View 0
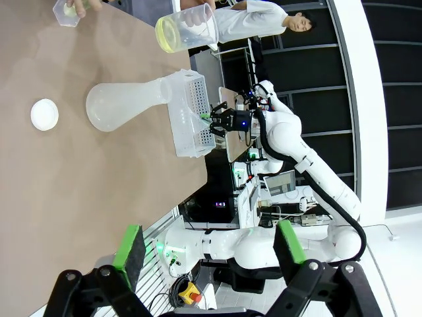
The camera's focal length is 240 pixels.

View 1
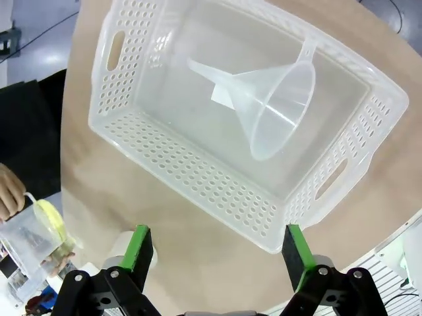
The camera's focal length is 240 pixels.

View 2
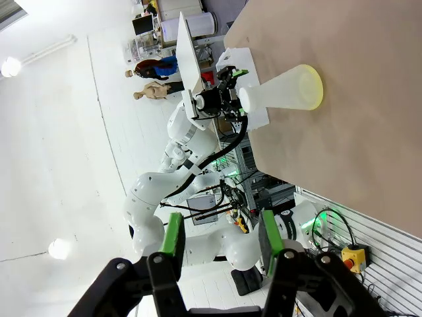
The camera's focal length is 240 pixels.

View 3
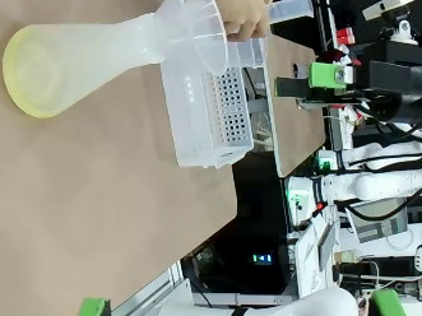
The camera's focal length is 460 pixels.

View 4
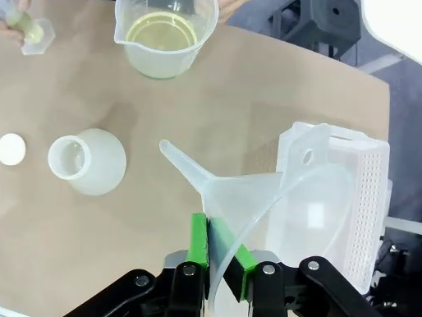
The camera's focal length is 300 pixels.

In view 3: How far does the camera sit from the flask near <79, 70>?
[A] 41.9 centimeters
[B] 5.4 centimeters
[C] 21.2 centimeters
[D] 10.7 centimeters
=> [A] 41.9 centimeters
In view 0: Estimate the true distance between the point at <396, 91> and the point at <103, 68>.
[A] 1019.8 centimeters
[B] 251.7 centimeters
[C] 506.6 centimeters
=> [C] 506.6 centimeters
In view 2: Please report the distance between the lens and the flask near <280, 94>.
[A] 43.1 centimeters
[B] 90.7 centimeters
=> [A] 43.1 centimeters
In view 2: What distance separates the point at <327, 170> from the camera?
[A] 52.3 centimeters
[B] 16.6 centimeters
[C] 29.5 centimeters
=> [A] 52.3 centimeters
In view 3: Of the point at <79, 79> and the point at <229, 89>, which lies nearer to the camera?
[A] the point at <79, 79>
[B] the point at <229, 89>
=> [A] the point at <79, 79>
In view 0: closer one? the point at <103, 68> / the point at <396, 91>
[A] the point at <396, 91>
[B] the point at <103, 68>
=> [B] the point at <103, 68>
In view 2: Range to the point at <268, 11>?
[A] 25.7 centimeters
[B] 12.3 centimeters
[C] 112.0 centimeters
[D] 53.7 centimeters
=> [D] 53.7 centimeters
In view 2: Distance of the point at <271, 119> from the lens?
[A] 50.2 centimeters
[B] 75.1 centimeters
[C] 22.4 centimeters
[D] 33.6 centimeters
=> [B] 75.1 centimeters
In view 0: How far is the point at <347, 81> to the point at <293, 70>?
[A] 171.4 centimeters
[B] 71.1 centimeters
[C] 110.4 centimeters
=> [C] 110.4 centimeters
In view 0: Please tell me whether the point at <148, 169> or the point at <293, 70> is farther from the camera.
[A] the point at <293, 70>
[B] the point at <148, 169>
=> [A] the point at <293, 70>
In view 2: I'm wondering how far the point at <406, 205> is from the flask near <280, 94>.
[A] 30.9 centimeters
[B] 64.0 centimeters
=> [A] 30.9 centimeters
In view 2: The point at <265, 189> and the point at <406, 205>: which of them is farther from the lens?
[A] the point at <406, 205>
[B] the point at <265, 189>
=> [B] the point at <265, 189>
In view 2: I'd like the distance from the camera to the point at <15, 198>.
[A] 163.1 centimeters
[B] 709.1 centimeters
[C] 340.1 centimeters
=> [C] 340.1 centimeters
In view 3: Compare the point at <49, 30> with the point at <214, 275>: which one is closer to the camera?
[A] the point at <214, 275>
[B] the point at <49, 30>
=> [B] the point at <49, 30>
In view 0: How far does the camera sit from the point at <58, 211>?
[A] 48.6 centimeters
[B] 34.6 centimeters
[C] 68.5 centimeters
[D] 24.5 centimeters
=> [B] 34.6 centimeters
